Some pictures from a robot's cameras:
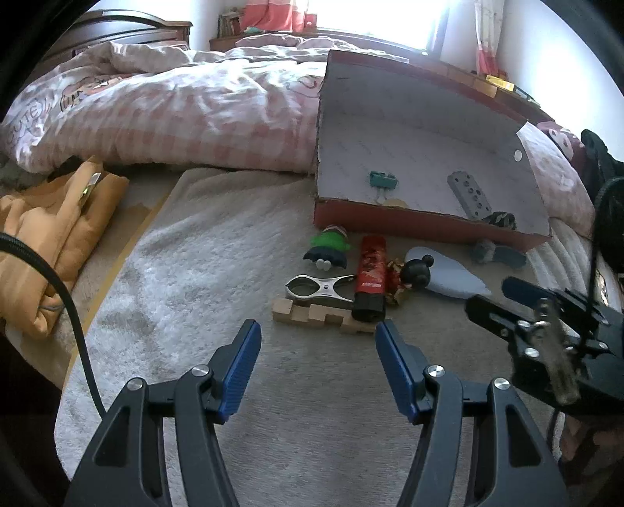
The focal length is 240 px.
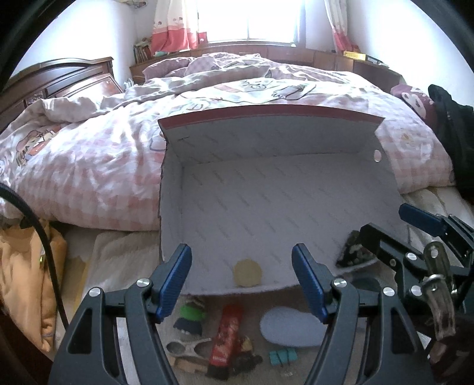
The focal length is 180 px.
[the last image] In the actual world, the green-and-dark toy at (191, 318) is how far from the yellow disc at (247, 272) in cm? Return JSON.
{"estimate_cm": 7.6}
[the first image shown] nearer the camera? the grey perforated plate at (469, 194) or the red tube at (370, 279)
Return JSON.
{"estimate": "red tube"}
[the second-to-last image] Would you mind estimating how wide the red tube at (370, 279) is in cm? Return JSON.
{"estimate_cm": 2.0}
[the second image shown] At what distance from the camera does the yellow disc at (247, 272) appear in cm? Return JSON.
{"estimate_cm": 17.7}
